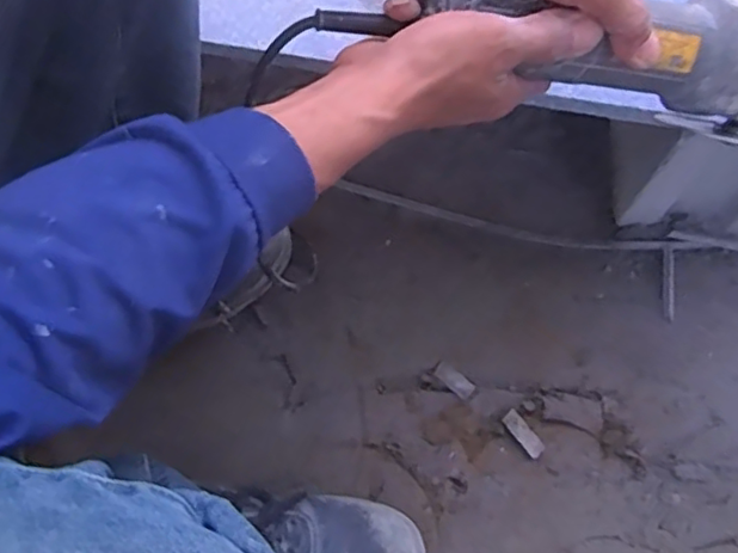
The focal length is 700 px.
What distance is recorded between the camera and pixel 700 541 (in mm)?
626

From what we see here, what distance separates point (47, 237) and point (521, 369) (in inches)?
18.61

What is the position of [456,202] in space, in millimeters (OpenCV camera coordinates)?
(92, -78, 730)

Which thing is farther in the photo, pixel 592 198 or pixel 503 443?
pixel 592 198

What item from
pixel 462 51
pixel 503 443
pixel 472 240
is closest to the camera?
pixel 462 51

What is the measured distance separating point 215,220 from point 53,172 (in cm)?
7.5

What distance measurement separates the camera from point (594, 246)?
700 mm

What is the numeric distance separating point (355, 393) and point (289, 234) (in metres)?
0.169

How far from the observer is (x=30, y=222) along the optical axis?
29.5 centimetres

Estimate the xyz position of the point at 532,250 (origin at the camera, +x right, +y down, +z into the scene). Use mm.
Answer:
(165, -27, 705)

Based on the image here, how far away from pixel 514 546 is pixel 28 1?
547 millimetres

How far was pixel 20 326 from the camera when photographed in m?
0.271

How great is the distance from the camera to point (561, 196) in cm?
72.9

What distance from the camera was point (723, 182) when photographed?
26.63 inches

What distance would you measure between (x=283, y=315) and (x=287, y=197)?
1.178 feet

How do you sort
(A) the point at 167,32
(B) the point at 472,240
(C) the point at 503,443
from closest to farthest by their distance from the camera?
(A) the point at 167,32, (C) the point at 503,443, (B) the point at 472,240

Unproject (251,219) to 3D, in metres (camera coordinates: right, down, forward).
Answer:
(-0.055, -0.027, 0.328)

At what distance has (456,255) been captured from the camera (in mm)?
707

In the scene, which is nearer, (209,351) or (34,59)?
(34,59)

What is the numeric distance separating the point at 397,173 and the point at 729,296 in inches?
14.04

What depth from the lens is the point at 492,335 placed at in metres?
0.674

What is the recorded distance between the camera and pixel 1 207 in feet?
0.981

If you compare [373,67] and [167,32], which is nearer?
[373,67]
